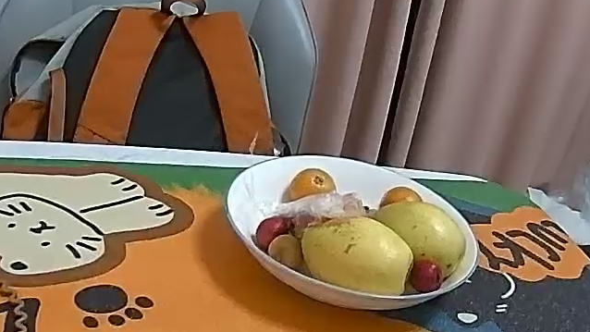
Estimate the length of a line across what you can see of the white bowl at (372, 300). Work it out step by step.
Physical span ≈ 20.1 cm
Edge pixels: (226, 209), (477, 259)
Apparent span = √((477 - 226)² + (259 - 209)²) = 256 px
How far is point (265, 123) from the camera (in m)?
0.903
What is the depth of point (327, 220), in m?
0.495
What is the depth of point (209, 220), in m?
0.580
